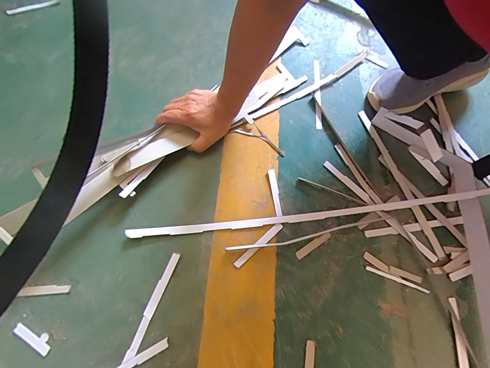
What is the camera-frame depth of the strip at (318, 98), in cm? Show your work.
Edges: (316, 60), (319, 129)
Real size across the line of sight ≈ 14.2 cm
Size in pixels = √((319 − 316)² + (129 − 60)²) = 69 px
Focal length ≈ 260 px
Distance = focal length × real size / size in pixels = 260 × 14.2 / 69 = 53.5 cm
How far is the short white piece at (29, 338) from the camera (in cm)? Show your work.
Edges: (17, 323), (49, 350)
Real size across the line of sight ≈ 5.8 cm
Size in pixels = √((49 − 17)² + (350 − 323)²) = 42 px
Distance = focal length × real size / size in pixels = 260 × 5.8 / 42 = 35.9 cm
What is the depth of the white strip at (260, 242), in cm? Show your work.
Edges: (235, 266), (281, 224)
Real size across the line of sight ≈ 9.9 cm
Size in pixels = √((281 − 235)² + (266 − 224)²) = 62 px
Distance = focal length × real size / size in pixels = 260 × 9.9 / 62 = 41.5 cm
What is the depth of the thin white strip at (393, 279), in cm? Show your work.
Edges: (365, 267), (430, 291)
Real size across the line of sight ≈ 10.7 cm
Size in pixels = √((430 − 365)² + (291 − 267)²) = 69 px
Distance = focal length × real size / size in pixels = 260 × 10.7 / 69 = 40.3 cm
